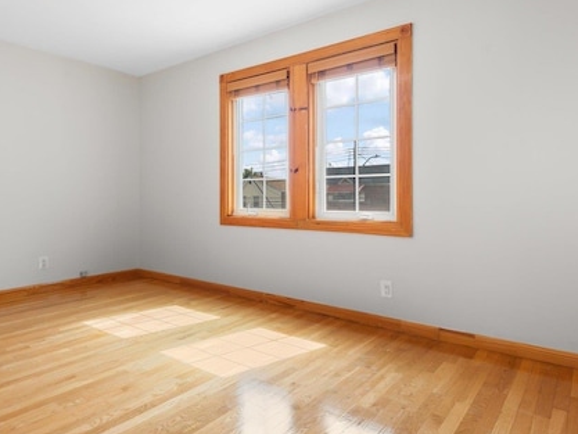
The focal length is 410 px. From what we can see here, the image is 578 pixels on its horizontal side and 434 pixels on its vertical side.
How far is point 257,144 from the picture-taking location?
168 inches

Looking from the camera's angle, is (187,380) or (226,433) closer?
(226,433)

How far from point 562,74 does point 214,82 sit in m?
3.04

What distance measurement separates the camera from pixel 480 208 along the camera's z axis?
9.77 feet

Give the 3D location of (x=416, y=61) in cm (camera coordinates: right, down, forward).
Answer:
(93, -117, 318)

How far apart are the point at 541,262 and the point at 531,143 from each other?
747 millimetres

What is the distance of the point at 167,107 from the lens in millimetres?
4803

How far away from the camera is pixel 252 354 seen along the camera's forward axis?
2704 mm

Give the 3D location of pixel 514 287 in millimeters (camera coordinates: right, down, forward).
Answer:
(1421, 448, 2882)

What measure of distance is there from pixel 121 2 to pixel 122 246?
288 centimetres

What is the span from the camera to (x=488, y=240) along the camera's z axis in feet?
9.69

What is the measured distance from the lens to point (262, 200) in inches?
167

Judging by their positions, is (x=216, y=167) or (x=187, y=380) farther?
(x=216, y=167)

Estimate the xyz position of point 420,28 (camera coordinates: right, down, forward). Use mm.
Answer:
(952, -1405, 3157)

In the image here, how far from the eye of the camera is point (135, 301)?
388 centimetres

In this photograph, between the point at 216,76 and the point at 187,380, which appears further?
the point at 216,76

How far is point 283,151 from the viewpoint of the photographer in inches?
160

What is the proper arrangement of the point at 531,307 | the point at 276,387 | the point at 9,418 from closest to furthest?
the point at 9,418, the point at 276,387, the point at 531,307

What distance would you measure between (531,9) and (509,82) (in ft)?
1.50

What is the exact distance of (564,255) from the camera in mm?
2735

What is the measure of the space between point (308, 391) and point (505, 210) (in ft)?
5.75

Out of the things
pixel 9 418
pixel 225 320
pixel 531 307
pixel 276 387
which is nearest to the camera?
pixel 9 418

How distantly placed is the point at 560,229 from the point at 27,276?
4561mm
